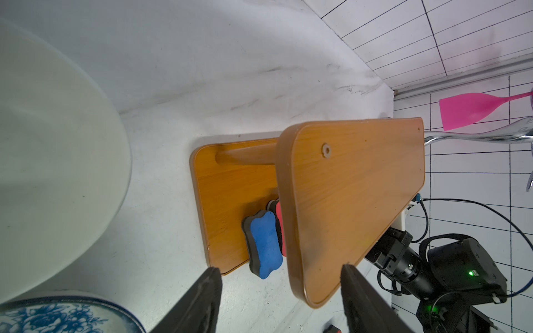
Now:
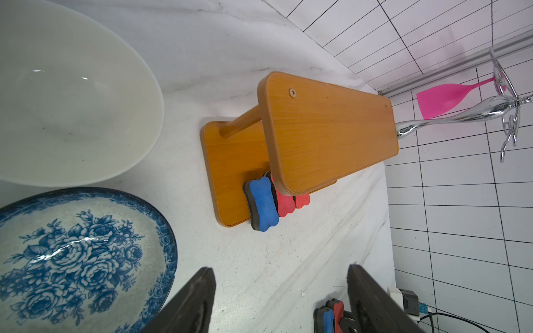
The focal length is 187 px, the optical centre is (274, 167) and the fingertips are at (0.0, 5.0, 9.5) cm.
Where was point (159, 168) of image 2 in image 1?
[132, 213]
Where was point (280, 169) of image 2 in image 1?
[303, 273]
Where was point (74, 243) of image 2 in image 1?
out of view
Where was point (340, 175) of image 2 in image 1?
[369, 246]
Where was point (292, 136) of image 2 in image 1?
[321, 219]
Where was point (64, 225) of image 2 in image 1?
out of view
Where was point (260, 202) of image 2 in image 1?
[261, 245]
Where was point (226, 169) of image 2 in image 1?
[222, 204]
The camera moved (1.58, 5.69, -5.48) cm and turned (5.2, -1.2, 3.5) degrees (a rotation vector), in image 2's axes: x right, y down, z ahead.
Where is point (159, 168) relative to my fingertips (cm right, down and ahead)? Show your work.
Match in image 1: (132, 213)
Lens distortion: small
Corrected for the turn = (132, 213) rotated by (-5.2, 1.2, -3.5) degrees = (138, 239)
Parallax in y = 239 − 168 = 71 px
Pixels from centre = 239 − 167 = 72 px
Depth = (focal length × move down − pixels from centre × move ahead) / parallax = (187 × 5.69 − 72 × (-5.48)) / 71 = (1064.03 − (-394.56)) / 71 = 1458.59 / 71 = 20.5 cm
Right of the camera = (x − centre x) × depth / focal length = (159 − 274) × 20.5 / 187 = -12.6 cm
Down from the camera = (y − centre y) × depth / focal length = (168 − 167) × 20.5 / 187 = 0.1 cm
From the fingertips = (right, down, depth) − fingertips = (-12.6, 0.1, 20.5) − (0.0, 5.0, 9.5) = (-12.6, -4.9, 11.0) cm
Between the fingers? no
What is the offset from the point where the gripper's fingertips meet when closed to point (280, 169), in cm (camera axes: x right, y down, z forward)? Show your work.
Match in image 1: (303, 273)
Lens distortion: small
Corrected for the turn = (303, 273) rotated by (-5.2, 1.2, -3.5) degrees = (316, 295)
Parallax in y = 295 − 169 = 126 px
Pixels from centre = 295 − 167 = 128 px
Depth = (focal length × move down − pixels from centre × move ahead) / parallax = (187 × 5.69 − 128 × (-5.48)) / 126 = (1064.03 − (-701.44)) / 126 = 1765.47 / 126 = 14.0 cm
Right of the camera = (x − centre x) × depth / focal length = (280 − 274) × 14.0 / 187 = 0.4 cm
Down from the camera = (y − centre y) × depth / focal length = (169 − 167) × 14.0 / 187 = 0.1 cm
From the fingertips = (right, down, depth) − fingertips = (0.4, 0.1, 14.0) − (0.0, 5.0, 9.5) = (0.4, -4.9, 4.5) cm
Between the fingers? no
